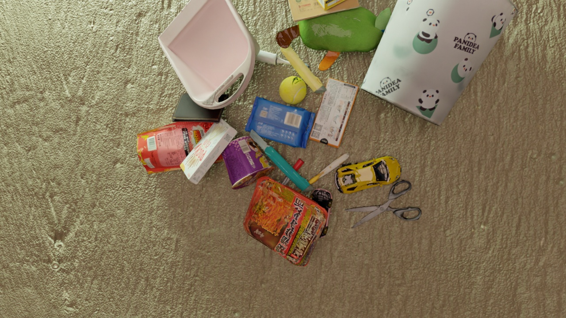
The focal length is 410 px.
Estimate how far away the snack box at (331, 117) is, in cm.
96.1
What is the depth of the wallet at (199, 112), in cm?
99.9
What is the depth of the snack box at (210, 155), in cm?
96.1
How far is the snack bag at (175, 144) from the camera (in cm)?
102.0
